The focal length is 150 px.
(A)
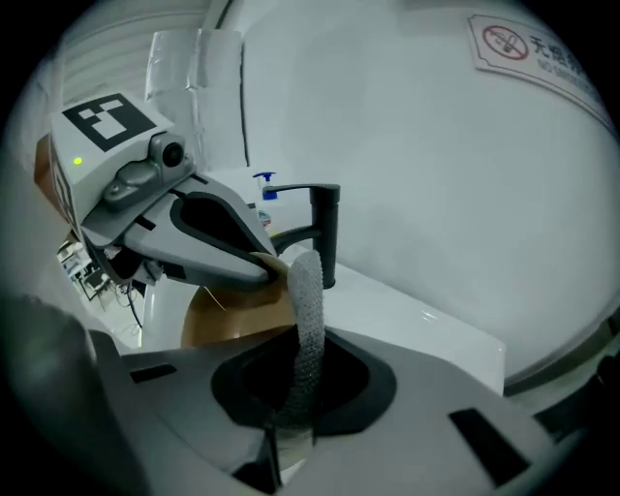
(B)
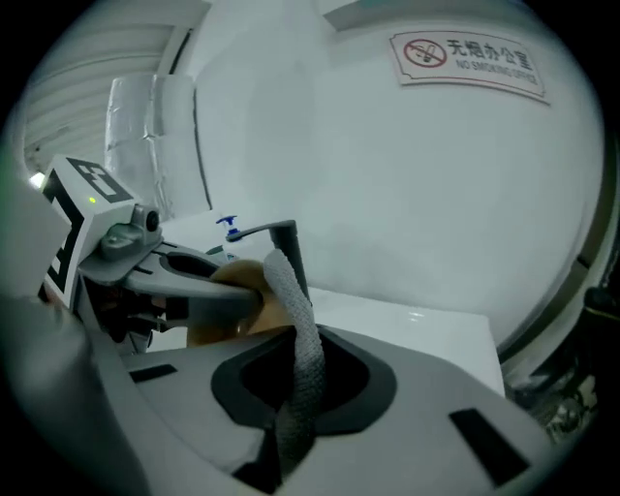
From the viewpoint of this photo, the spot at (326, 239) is 0.301 m away.
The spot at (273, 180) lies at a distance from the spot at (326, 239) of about 0.185 m.
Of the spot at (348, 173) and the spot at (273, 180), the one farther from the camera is the spot at (273, 180).
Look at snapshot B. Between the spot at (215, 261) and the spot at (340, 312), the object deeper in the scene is the spot at (340, 312).
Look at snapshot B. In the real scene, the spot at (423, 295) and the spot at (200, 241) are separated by 0.668 m, point to point.
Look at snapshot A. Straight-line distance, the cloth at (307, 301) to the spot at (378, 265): 0.232 m.
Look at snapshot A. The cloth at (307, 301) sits 0.092 m from the camera.
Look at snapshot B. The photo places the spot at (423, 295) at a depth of 0.224 m.
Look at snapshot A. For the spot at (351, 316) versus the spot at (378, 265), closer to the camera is the spot at (351, 316).
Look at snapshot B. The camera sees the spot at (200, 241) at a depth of 0.461 m.
